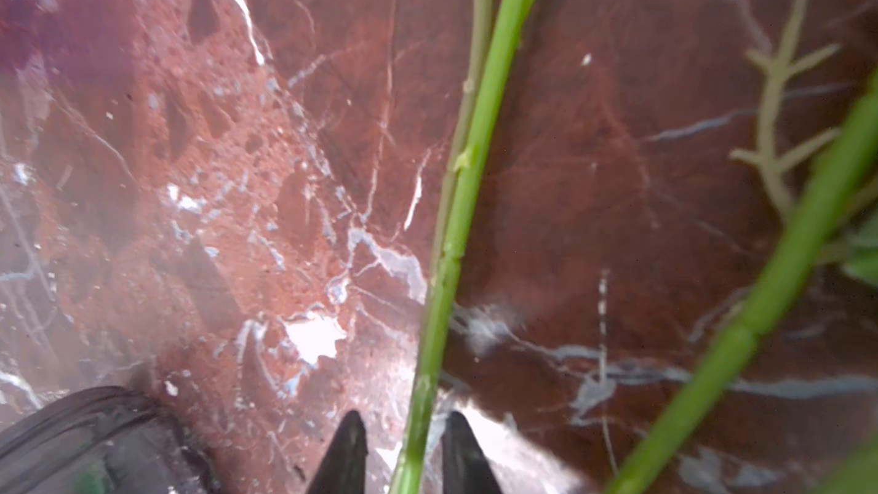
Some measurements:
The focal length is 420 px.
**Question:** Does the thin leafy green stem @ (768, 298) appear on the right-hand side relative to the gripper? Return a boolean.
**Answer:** True

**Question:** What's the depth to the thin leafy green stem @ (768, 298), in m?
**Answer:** 0.066

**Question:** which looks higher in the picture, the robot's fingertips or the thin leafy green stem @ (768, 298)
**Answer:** The thin leafy green stem @ (768, 298)

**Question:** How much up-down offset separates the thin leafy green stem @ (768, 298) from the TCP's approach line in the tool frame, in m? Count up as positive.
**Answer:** 0.044

